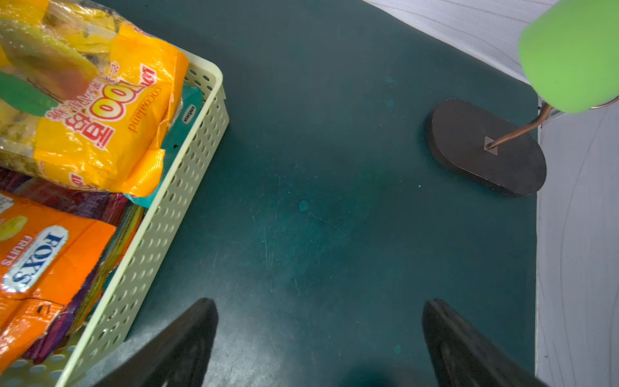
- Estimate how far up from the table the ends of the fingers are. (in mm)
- ~194 mm
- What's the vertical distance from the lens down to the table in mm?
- ~297 mm
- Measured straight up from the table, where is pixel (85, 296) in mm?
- ~48 mm
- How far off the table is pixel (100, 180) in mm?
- ~106 mm
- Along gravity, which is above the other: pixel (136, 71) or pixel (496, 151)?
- pixel (136, 71)
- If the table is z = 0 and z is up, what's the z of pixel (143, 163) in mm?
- ~92 mm
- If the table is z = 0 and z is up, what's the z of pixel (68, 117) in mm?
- ~117 mm
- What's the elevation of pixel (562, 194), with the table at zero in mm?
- ~0 mm
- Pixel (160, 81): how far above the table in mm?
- ~107 mm
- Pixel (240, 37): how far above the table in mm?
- ~0 mm
